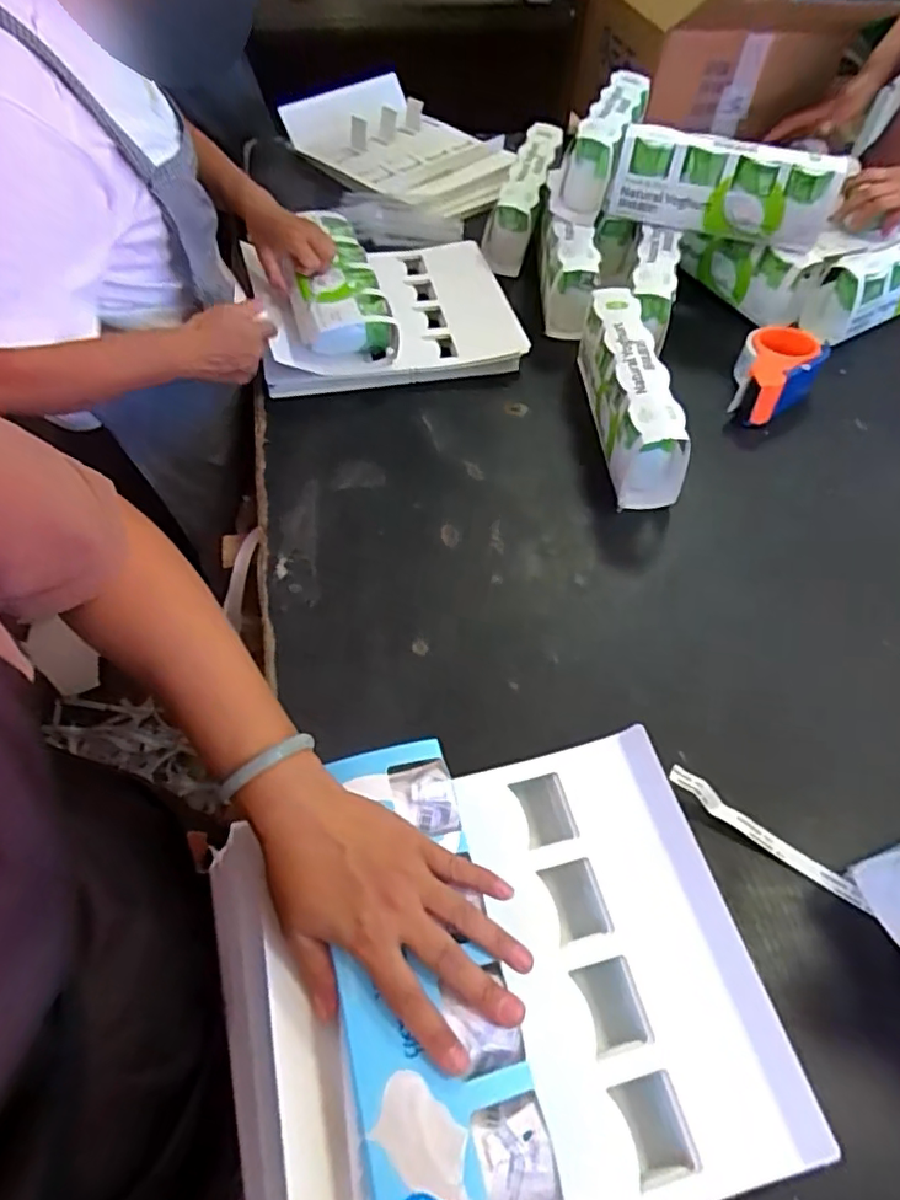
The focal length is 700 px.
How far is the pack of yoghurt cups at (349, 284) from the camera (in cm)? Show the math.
Edge pixels: (315, 211), (373, 359)
Actual size ≈ 20.4 cm
Size in the image = √((373 − 315)² + (359 − 211)²) = 159 px
Depth = focal length × actual size / size in the image = 700 × 20.4 / 159 = 89.8 cm
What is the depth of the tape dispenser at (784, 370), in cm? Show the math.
Edge pixels: (798, 328), (747, 427)
Actual size ≈ 14.1 cm
Size in the image = √((798 − 747)² + (427 − 328)²) = 111 px
Depth = focal length × actual size / size in the image = 700 × 14.1 / 111 = 88.9 cm
